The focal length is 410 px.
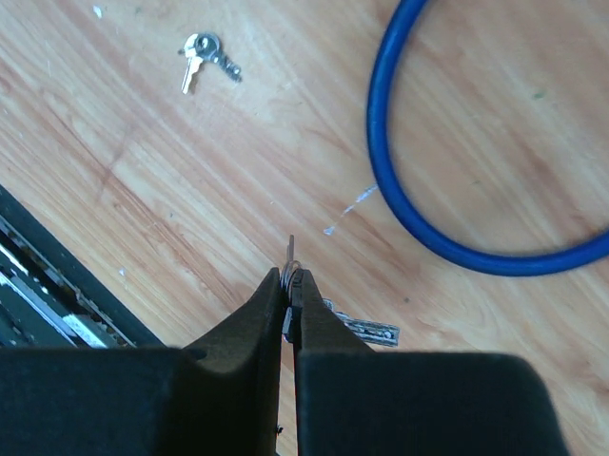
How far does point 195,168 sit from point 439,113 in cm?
14.8

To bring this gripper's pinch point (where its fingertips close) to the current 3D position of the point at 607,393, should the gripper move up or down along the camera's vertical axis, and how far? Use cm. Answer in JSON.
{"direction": "down", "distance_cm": 8.3}

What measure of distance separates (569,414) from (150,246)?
0.29 metres

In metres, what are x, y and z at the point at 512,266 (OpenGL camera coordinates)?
(0.117, -0.022, -0.229)

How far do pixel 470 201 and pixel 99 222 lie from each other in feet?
0.78

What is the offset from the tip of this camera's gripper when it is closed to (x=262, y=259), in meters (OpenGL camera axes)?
(-0.023, -0.002, -0.114)

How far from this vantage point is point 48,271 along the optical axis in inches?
12.09

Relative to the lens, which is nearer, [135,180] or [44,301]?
[135,180]

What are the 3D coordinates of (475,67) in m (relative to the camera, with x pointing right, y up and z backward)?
(0.090, 0.085, -0.214)

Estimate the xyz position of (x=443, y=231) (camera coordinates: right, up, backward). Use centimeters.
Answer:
(8.2, -0.2, -23.9)

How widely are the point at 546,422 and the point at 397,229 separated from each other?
21.6 centimetres

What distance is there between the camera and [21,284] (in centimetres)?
30.3

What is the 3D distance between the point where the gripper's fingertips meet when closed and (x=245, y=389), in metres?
0.09

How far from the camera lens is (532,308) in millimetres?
242

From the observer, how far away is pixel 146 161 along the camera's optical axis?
0.26 m

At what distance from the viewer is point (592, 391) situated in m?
0.25

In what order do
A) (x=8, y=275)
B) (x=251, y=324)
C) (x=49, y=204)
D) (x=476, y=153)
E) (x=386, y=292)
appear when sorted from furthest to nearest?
(x=8, y=275), (x=49, y=204), (x=386, y=292), (x=476, y=153), (x=251, y=324)

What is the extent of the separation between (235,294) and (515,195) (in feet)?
0.60

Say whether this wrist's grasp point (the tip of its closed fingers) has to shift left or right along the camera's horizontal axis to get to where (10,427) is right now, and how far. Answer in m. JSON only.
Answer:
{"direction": "left", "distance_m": 0.018}

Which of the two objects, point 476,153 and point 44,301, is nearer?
point 476,153

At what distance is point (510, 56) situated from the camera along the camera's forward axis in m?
0.21

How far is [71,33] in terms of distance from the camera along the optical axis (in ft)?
0.81

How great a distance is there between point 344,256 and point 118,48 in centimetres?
18.5

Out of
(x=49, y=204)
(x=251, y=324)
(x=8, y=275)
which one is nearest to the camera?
(x=251, y=324)

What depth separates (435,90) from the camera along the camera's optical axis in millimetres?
220

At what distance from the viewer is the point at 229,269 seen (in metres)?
0.27

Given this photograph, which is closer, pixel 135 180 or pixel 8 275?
pixel 135 180
